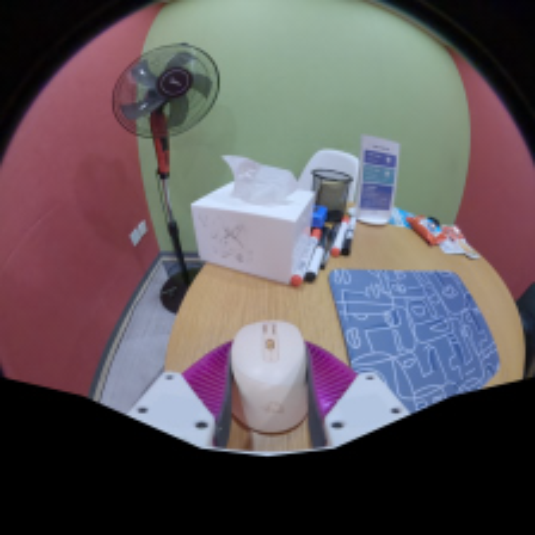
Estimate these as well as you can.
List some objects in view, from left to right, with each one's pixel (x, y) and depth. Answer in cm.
white tissue box: [235, 232]; 26.0 cm
whiteboard marker: [297, 278]; 26.6 cm
whiteboard marker: [318, 254]; 30.7 cm
blue whiteboard eraser: [318, 220]; 35.9 cm
white chair: [328, 158]; 83.4 cm
black mesh pen holder: [330, 187]; 37.7 cm
whiteboard marker: [342, 230]; 37.1 cm
orange snack packet: [426, 228]; 38.8 cm

